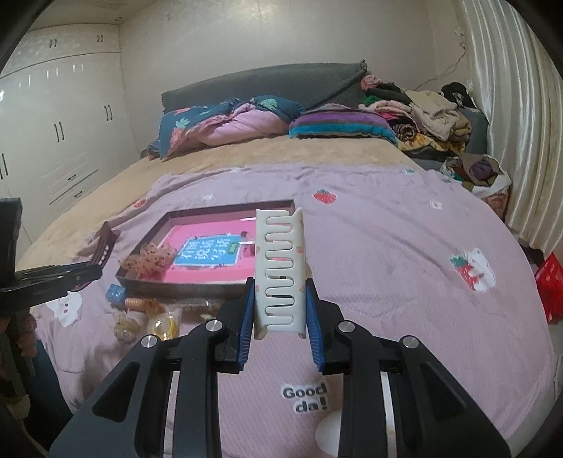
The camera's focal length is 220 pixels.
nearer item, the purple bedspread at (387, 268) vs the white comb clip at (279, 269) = the white comb clip
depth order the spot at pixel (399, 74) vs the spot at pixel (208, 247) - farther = the spot at pixel (399, 74)
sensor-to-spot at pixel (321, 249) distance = 34.8cm
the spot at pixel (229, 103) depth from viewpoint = 128.5cm
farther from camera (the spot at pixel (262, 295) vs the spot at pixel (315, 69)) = the spot at pixel (315, 69)
